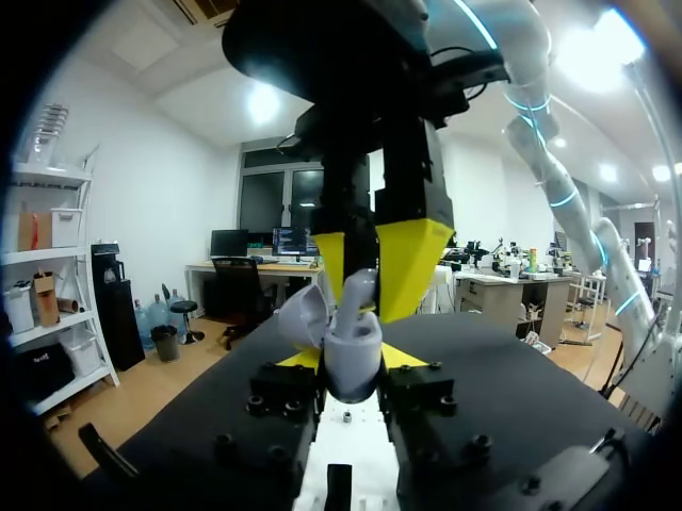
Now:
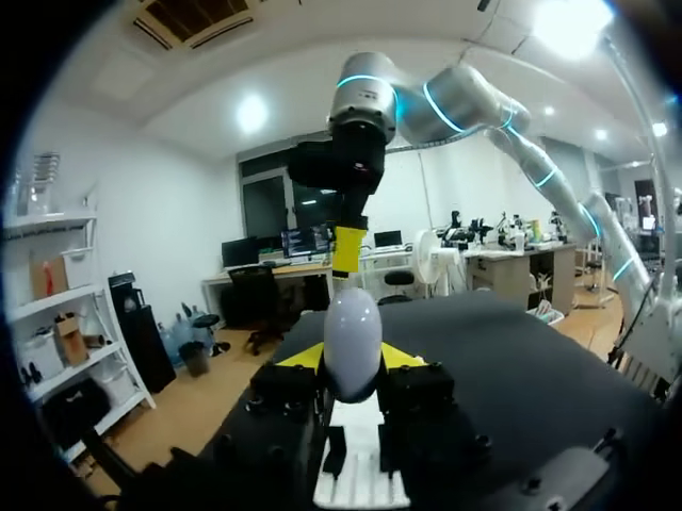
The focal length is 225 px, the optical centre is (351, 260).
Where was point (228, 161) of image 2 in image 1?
[232, 149]
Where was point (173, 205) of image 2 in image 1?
[169, 184]
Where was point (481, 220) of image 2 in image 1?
[477, 243]
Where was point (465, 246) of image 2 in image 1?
[458, 267]
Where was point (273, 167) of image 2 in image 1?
[276, 162]
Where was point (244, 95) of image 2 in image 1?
[258, 85]
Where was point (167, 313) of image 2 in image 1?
[146, 292]
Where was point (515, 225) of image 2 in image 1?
[511, 252]
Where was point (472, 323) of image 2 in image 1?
[461, 346]
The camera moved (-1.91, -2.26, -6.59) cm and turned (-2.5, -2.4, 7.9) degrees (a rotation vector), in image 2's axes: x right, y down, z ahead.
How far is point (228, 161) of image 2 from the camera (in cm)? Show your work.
In image 1: (232, 149)
Lens distortion: too large to triangulate
Depth ≈ 289.3 cm
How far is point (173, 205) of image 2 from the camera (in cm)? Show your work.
In image 1: (169, 184)
Lens distortion: too large to triangulate
Depth ≈ 189.4 cm
